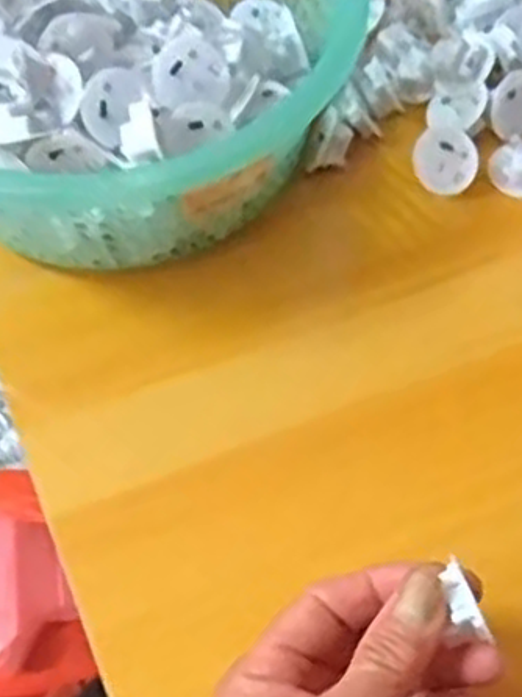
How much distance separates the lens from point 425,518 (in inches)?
16.67

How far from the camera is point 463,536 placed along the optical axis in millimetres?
419

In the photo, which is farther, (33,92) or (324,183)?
(324,183)

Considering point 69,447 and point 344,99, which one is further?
point 344,99

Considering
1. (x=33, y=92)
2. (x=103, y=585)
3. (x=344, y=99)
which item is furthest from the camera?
(x=344, y=99)

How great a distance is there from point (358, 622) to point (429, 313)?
18.5 centimetres

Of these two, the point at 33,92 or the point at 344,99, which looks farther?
the point at 344,99

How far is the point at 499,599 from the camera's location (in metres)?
0.403

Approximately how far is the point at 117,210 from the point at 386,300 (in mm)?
133

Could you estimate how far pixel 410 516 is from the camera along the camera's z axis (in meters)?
0.424

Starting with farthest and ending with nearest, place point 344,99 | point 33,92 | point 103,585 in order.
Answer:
point 344,99 > point 33,92 > point 103,585

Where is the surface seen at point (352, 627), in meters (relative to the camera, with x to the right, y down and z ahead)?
(0.032, 0.097, 0.347)

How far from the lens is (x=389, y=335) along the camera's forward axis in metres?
0.480

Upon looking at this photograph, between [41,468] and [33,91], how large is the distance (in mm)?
162

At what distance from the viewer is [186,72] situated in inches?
18.21

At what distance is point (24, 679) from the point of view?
0.738m

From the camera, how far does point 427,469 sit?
0.437m

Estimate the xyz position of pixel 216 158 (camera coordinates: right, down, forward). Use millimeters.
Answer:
(-19, -79, 449)

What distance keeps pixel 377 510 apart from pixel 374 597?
83 mm

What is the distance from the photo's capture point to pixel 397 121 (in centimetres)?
55.6

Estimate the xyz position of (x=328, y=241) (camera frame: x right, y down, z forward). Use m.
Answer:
(0.034, -0.051, 0.514)

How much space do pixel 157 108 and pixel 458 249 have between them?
15.9cm

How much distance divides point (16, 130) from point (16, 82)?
0.075ft
